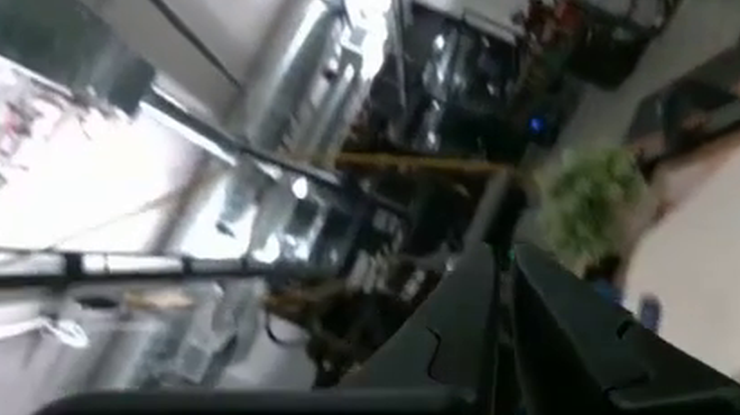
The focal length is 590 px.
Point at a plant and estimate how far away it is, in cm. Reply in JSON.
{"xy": [594, 186], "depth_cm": 65.0}
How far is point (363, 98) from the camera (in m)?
5.143
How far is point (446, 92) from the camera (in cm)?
521.5
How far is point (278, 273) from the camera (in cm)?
485.6
